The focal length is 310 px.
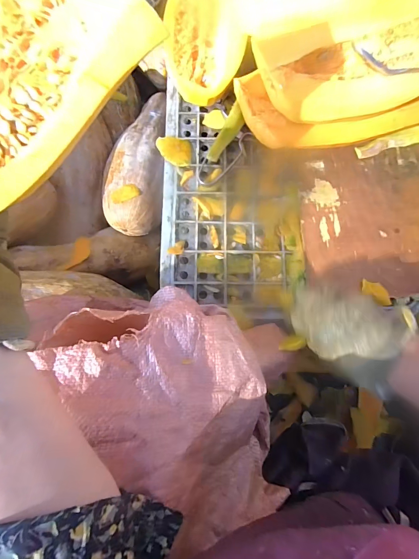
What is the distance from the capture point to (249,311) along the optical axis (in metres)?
0.399

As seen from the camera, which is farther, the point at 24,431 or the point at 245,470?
the point at 245,470

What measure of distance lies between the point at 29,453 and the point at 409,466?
421 mm

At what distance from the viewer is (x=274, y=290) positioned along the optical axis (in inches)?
16.09

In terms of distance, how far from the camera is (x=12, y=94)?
0.517 ft

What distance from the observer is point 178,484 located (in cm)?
24.5

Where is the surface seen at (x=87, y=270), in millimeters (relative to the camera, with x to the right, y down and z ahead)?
(-215, -15, 548)

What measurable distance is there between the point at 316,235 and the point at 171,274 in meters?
0.201

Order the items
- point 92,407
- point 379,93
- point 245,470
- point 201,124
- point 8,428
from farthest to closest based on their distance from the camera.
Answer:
point 201,124
point 379,93
point 245,470
point 92,407
point 8,428

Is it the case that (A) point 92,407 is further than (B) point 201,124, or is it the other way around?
(B) point 201,124

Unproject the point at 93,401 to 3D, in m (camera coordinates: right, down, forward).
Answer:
(-0.093, 0.098, 0.250)

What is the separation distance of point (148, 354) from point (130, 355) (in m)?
0.017

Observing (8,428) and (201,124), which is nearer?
(8,428)

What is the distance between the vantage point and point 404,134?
0.450 meters

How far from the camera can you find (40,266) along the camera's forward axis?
1.702 feet

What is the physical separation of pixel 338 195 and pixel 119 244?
37.4cm

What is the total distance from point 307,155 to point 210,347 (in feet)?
1.039

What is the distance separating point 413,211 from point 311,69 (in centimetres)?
23.1

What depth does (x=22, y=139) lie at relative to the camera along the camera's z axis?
161 millimetres

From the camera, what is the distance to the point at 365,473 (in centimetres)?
39.1

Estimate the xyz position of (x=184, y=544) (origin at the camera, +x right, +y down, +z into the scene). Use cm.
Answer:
(-2.1, 21.8, 25.6)

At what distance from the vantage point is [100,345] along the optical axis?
0.270m

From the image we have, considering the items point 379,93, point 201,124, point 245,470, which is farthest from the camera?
point 201,124
